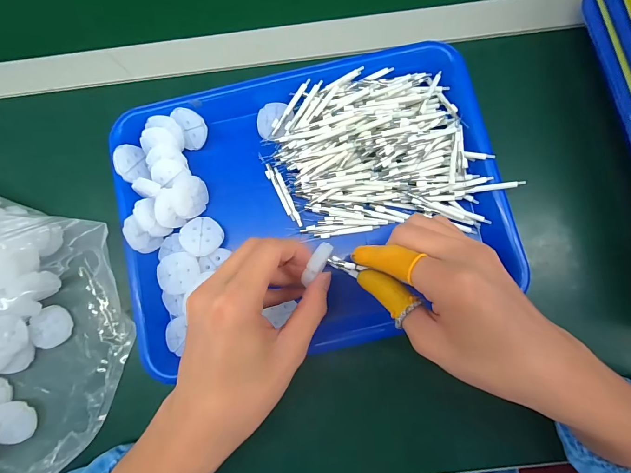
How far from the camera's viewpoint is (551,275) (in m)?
0.30

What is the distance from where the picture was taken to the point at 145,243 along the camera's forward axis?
0.28 meters

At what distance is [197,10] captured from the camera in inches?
26.44

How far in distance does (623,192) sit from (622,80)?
0.322 feet

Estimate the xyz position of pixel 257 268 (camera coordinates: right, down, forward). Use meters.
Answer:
(-0.034, 0.019, 0.194)

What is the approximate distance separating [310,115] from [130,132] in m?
0.16

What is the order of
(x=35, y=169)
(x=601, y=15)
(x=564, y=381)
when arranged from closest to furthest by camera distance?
(x=564, y=381) → (x=601, y=15) → (x=35, y=169)

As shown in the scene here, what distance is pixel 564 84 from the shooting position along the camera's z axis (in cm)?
32.2

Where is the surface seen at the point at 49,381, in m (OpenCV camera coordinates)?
(-0.245, 0.134, 0.301)

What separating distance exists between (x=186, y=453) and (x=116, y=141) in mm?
255

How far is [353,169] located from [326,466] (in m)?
0.25

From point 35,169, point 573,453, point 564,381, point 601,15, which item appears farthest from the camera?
point 35,169

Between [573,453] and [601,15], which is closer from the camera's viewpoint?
[573,453]

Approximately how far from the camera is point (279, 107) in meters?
0.31

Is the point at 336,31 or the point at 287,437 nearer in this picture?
the point at 287,437

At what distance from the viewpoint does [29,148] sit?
35.0cm

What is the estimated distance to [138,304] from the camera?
0.27 meters

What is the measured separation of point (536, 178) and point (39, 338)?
484mm

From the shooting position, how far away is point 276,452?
27.7 centimetres

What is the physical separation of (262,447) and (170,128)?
29.3 cm

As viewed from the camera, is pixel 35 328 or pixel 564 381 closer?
pixel 564 381

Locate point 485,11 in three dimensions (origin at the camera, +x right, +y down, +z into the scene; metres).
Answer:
(0.178, -0.235, 0.342)

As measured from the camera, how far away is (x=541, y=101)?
0.33 meters
